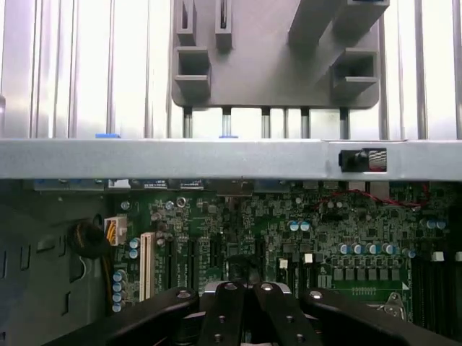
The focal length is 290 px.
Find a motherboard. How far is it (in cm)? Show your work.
Location: (328, 234)
Opposite edges: (117, 245), (441, 252)
Span in the image = √((441 − 117)² + (252 − 245)²) = 324 px
Physical span ≈ 29.4 cm
Depth = focal length × physical span / span in the image = 290 × 29.4 / 324 = 26.3 cm
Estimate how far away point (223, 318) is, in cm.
8.6
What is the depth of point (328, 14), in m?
0.239
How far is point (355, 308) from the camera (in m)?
0.093
